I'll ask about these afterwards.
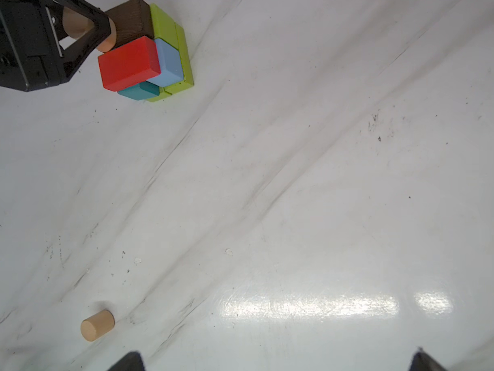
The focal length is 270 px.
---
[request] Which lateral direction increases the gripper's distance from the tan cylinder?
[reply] Right
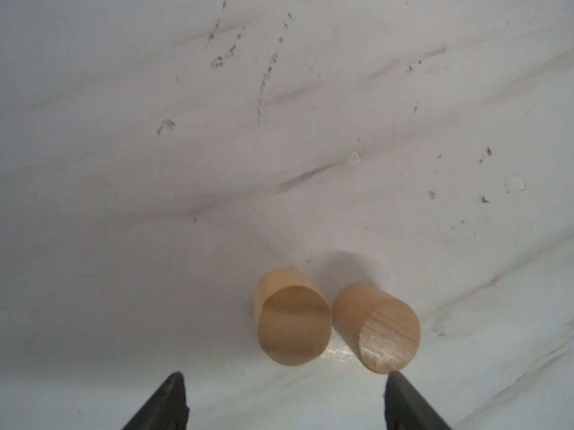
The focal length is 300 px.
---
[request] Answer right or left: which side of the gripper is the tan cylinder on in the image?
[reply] Right
